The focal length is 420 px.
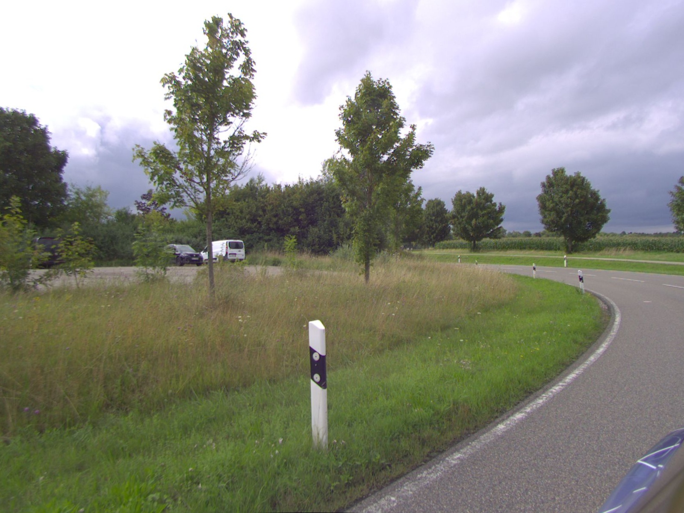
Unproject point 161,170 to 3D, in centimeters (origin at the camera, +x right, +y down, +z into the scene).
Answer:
(-398, -182, 907)

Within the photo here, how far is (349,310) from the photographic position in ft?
31.2

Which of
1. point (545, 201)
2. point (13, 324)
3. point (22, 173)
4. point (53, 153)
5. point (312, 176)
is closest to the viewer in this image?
point (13, 324)

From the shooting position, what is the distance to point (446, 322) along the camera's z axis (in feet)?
34.1

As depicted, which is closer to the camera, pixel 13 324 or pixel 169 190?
pixel 13 324

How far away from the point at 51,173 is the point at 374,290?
97.1 ft

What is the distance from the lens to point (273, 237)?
37833mm

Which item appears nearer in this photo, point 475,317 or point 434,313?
point 434,313

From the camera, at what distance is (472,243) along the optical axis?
72564 mm

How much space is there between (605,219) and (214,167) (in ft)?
186

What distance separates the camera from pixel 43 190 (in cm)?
2967

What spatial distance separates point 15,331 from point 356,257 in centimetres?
991

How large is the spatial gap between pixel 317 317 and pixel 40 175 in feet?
102

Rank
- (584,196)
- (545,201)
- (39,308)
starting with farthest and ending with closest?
1. (545,201)
2. (584,196)
3. (39,308)

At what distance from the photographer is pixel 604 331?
923cm

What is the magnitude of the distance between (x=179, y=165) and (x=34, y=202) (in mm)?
31954

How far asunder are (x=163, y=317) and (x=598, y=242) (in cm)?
7077

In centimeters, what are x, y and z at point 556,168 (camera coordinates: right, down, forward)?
(2733, -1087, 5640)

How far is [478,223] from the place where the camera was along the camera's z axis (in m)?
69.4

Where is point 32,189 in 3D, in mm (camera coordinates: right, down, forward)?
(-22704, -4741, 29481)

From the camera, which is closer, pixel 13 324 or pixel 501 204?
pixel 13 324

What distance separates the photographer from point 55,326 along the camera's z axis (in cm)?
705

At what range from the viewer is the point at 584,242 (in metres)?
56.0
